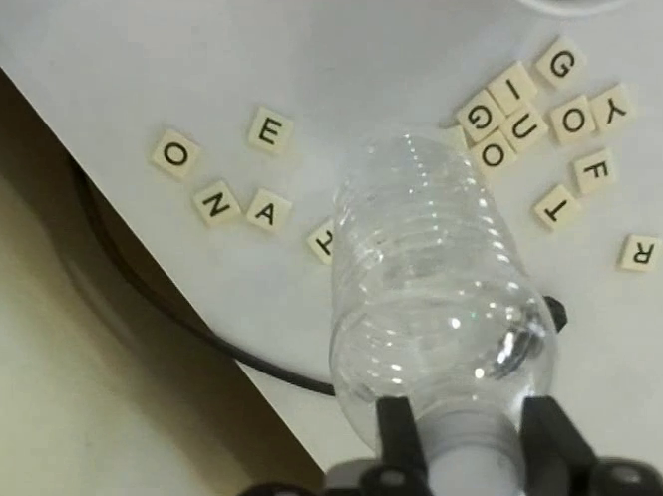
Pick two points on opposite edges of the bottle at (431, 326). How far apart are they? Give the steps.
True span: about 5.9 cm
Opposite edges: (333, 324), (554, 330)
Span in pixels = sqrt((554 - 333)^2 + (330 - 324)^2) = 221 px
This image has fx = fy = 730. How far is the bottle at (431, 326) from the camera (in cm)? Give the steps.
Distance = focal length * true span / span in pixels = 730 * 5.9 / 221 = 19.5 cm
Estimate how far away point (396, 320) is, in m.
0.192
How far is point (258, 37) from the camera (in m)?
0.349
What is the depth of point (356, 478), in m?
0.141
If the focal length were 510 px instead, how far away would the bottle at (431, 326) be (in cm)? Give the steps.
Distance = focal length * true span / span in pixels = 510 * 5.9 / 221 = 13.6 cm
